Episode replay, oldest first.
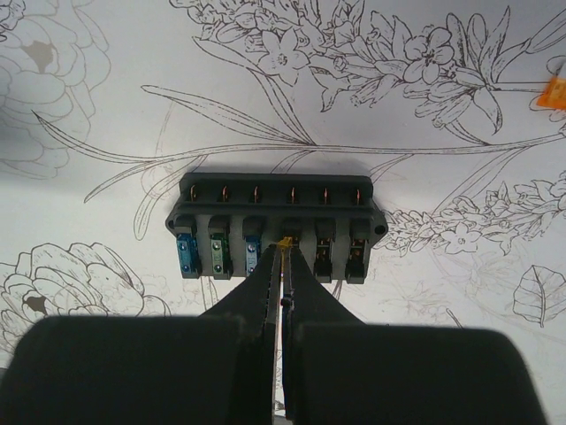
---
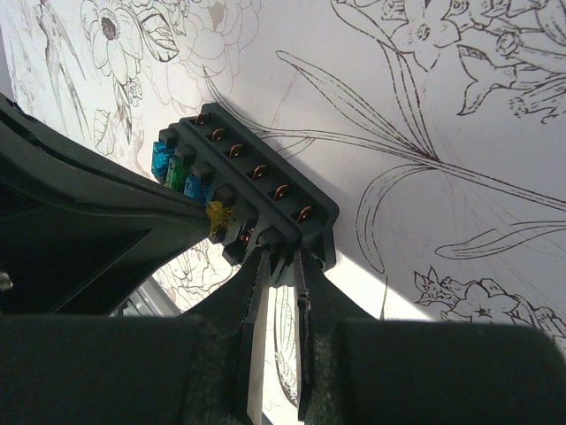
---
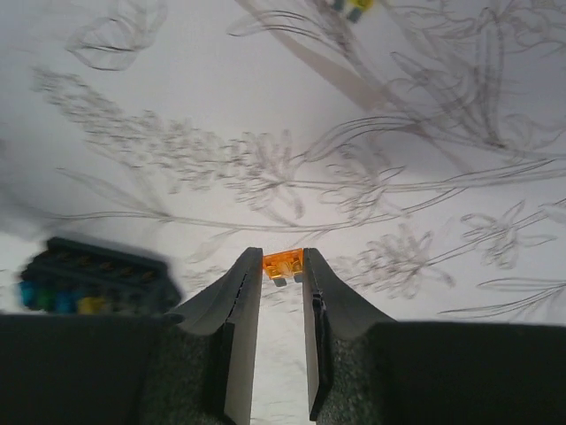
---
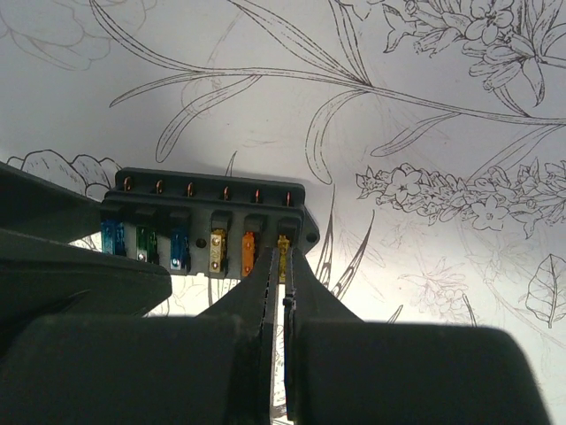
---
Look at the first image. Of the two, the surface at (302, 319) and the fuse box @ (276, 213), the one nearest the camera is the surface at (302, 319).
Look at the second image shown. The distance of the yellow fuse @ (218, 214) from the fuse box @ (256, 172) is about 2.5 centimeters.
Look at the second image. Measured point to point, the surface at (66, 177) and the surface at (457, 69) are 11.3 centimeters apart.
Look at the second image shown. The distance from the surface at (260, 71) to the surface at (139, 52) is 11.9 centimeters.
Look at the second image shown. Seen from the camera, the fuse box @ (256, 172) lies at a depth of 15.7 centimeters.
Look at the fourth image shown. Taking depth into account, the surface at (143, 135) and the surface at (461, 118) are 15.8 centimeters apart.
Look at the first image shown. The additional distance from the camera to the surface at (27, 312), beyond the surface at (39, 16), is 8.1 centimeters.
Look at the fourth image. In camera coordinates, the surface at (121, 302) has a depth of 12.0 centimeters.
